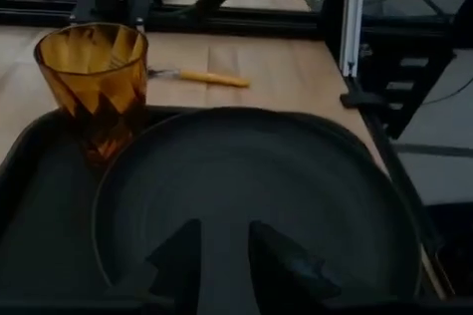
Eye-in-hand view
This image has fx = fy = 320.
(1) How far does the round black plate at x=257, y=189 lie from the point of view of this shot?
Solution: approx. 30.5 centimetres
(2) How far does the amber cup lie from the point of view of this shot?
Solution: approx. 23.7 centimetres
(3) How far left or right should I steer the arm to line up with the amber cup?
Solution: left: 8.8 centimetres
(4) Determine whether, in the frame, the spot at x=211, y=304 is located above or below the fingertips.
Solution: below
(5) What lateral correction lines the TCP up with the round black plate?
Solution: right: 4.3 centimetres
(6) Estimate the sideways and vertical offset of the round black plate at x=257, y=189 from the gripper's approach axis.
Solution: right: 4.3 centimetres; down: 5.5 centimetres
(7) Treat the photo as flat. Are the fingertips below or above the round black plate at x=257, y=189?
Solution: below
